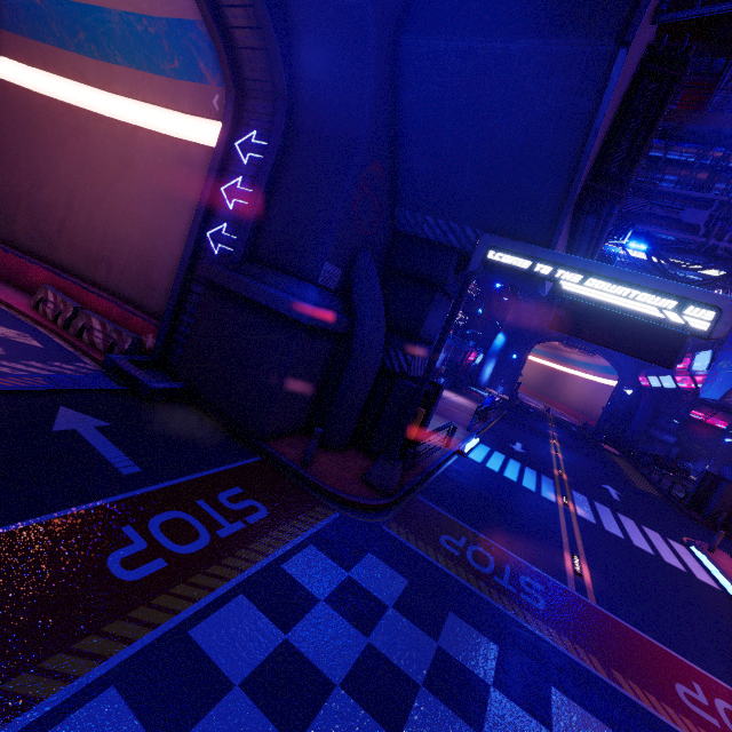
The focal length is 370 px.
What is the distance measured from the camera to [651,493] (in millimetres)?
25859

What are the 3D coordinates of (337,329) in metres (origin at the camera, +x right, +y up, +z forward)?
(-0.81, 1.04, 10.58)

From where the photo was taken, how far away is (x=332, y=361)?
456 inches

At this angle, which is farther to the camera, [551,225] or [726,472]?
[726,472]

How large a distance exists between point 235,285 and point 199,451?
15.0 ft

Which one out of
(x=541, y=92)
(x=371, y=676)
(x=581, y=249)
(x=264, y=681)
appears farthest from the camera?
(x=581, y=249)

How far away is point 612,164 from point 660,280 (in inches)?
139

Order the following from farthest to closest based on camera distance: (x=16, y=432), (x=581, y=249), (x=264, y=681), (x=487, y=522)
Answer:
1. (x=581, y=249)
2. (x=487, y=522)
3. (x=16, y=432)
4. (x=264, y=681)

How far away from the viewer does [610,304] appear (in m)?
8.03

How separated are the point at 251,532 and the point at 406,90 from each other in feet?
36.0

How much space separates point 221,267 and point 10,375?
558 centimetres

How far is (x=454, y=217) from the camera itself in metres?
10.9

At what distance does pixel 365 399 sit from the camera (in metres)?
11.7

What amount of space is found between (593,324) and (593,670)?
6752 mm

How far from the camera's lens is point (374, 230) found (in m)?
11.4

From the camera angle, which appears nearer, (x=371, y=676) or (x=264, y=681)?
(x=264, y=681)

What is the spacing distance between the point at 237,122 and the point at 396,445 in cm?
1085

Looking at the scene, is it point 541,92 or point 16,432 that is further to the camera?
point 541,92

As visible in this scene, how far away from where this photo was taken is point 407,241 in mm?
12312

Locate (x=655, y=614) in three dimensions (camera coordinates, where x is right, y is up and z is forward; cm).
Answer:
(766, -657, 966)

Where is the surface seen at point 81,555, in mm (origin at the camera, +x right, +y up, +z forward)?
(-3956, -2634, 5094)

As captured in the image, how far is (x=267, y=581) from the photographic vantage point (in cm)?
588

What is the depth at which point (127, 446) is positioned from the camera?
25.8 feet
